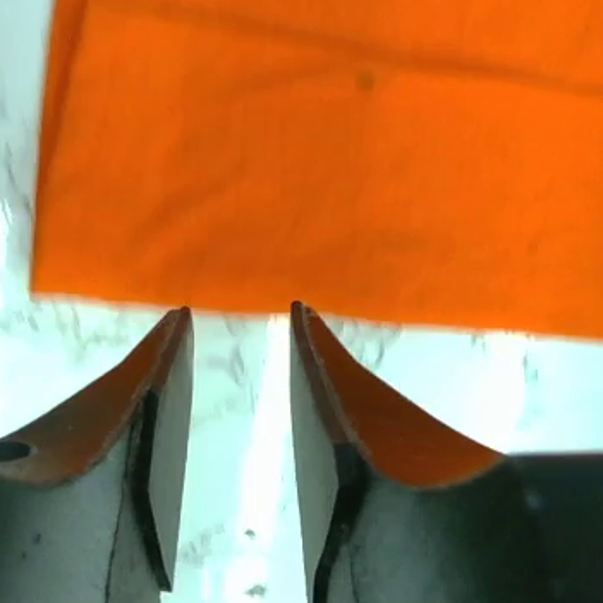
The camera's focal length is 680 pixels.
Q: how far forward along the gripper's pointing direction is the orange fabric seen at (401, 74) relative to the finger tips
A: 14 centimeters
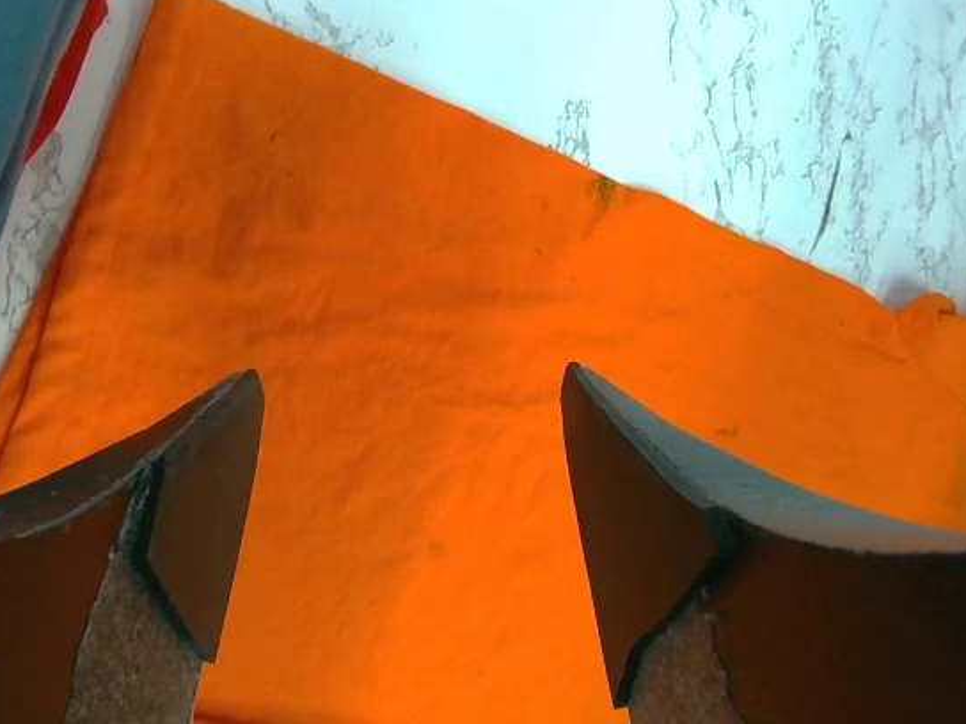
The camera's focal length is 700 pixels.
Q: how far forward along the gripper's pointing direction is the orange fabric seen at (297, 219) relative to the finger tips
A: 10 centimeters
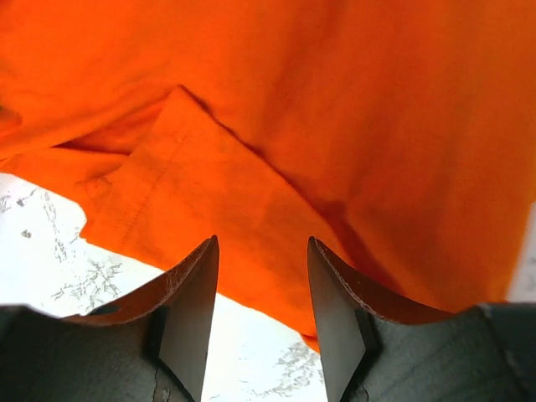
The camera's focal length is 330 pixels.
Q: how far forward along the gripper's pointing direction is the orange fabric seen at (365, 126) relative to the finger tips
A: 5 centimeters
